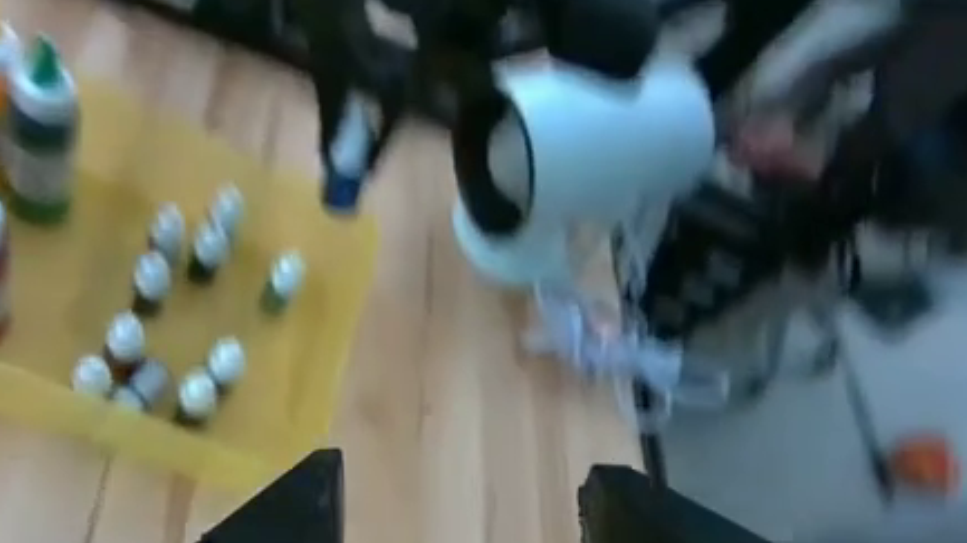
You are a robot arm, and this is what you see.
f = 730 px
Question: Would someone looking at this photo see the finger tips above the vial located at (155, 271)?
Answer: No.

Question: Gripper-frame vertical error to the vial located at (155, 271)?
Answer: Down by 3.3 centimetres.

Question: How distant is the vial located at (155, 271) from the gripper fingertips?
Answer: About 32.5 centimetres.

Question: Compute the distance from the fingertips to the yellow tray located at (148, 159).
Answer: Roughly 40.3 centimetres.

